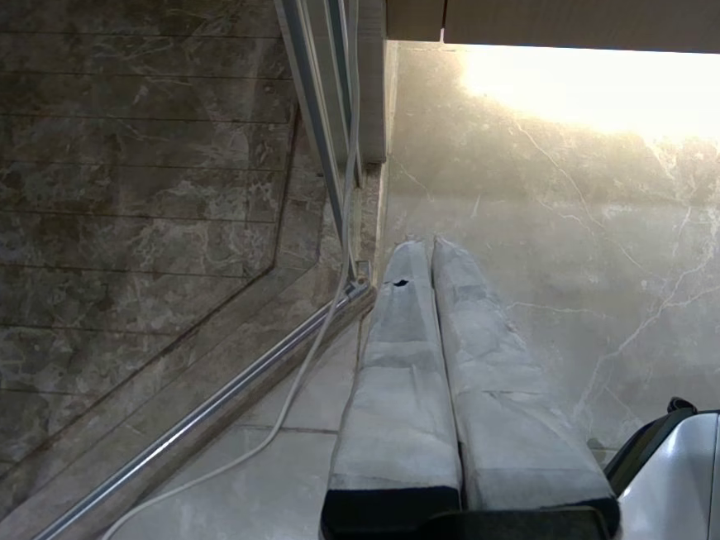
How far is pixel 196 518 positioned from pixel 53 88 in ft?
1.839

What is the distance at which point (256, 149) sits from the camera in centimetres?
66.4

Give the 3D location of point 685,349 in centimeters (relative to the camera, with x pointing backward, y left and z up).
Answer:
(-57.8, -36.2, -8.8)

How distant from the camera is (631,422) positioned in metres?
0.539

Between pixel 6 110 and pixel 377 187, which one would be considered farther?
pixel 6 110

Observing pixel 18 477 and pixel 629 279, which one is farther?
pixel 629 279

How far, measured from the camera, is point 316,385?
0.568 metres

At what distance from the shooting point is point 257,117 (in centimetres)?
68.1

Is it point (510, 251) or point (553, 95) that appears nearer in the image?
point (510, 251)

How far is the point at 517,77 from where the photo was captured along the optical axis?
718 millimetres

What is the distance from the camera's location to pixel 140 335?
22.59 inches

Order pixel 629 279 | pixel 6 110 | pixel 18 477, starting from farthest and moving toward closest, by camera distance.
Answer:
pixel 6 110, pixel 629 279, pixel 18 477

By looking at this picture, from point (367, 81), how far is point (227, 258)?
9.82 inches

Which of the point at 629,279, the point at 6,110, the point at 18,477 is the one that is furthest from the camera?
the point at 6,110

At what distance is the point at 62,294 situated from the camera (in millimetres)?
592

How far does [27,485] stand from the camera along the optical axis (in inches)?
20.43

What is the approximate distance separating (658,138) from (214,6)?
2.043ft

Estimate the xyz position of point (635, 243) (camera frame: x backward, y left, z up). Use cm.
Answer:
(-63.7, -33.4, 3.3)

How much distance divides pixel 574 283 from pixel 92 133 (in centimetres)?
61.3

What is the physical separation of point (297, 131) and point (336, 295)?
0.728 feet

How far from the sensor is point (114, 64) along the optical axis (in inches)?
28.25

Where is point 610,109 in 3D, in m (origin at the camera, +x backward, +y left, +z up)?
(-0.701, -0.333, 0.214)

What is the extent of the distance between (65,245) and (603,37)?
0.598m
